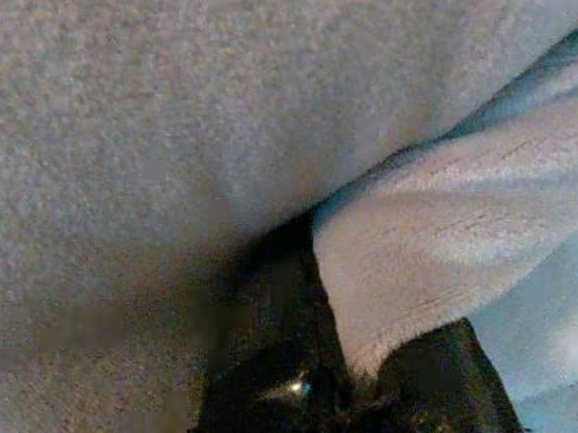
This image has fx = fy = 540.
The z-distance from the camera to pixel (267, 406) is 5.8cm.
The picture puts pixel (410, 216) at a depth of 6.4cm.
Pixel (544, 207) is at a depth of 6.3cm.
